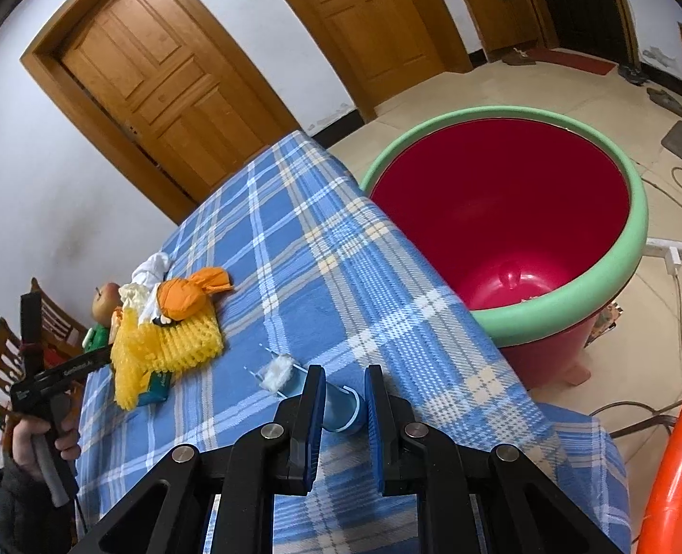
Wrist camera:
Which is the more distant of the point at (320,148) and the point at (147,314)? The point at (320,148).
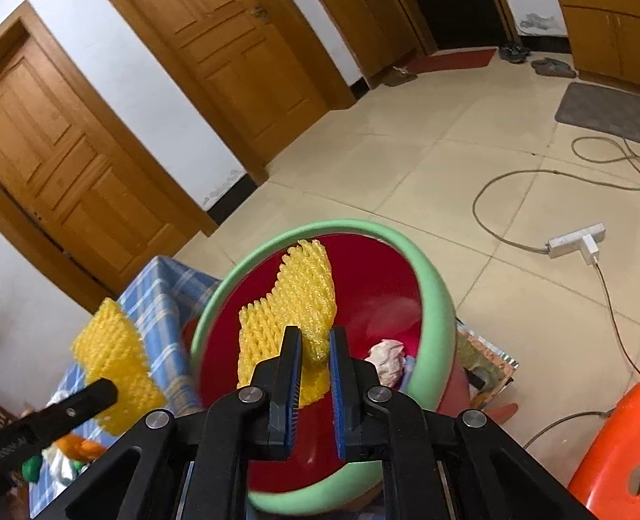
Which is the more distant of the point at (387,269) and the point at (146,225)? The point at (146,225).
